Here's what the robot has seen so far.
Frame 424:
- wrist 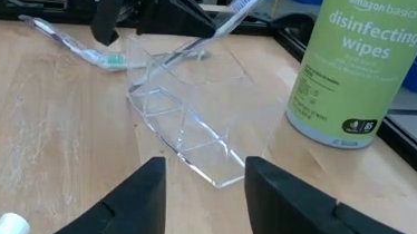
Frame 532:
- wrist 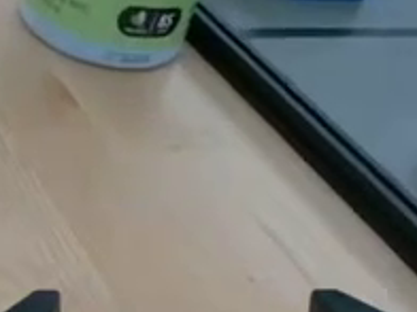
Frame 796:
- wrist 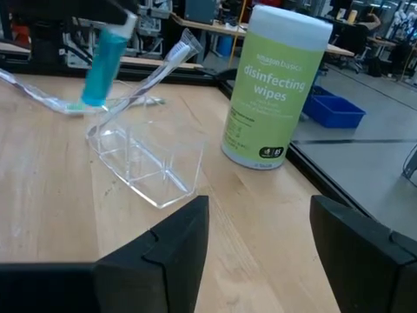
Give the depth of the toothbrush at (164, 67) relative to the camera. About 13.9 inches.
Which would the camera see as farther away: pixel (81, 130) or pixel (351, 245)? Pixel (81, 130).
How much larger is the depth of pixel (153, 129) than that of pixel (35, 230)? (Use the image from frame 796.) About 7.8 inches.
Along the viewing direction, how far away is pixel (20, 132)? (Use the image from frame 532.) About 12.8 inches.
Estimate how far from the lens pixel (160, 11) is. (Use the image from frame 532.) About 15.3 inches.
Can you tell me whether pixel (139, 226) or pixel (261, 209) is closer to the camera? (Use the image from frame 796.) Pixel (139, 226).
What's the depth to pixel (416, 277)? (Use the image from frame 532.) About 13.6 inches.
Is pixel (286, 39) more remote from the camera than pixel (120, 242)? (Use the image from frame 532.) Yes.
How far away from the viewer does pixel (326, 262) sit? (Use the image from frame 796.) About 3.5 inches.
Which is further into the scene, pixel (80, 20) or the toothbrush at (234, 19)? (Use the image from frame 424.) Pixel (80, 20).
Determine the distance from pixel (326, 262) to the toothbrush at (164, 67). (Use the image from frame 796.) About 12.4 inches.
